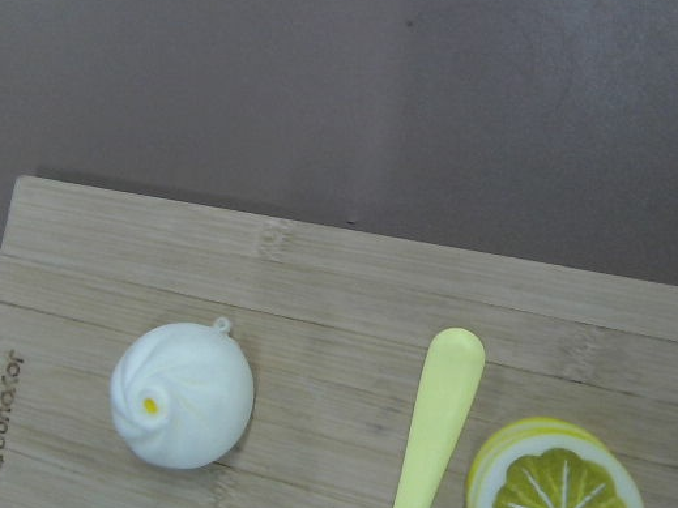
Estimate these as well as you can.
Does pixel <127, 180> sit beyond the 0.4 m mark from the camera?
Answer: No.
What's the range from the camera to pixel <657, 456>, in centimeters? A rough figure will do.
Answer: Its depth is about 22 cm.
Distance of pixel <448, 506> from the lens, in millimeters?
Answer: 236 mm from the camera.
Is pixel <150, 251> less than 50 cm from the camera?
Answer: Yes.
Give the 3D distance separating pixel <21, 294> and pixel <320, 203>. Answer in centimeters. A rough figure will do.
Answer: Close to 15 cm.
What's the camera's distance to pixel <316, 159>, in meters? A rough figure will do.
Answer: Pixel <316, 159> sits about 0.28 m away.
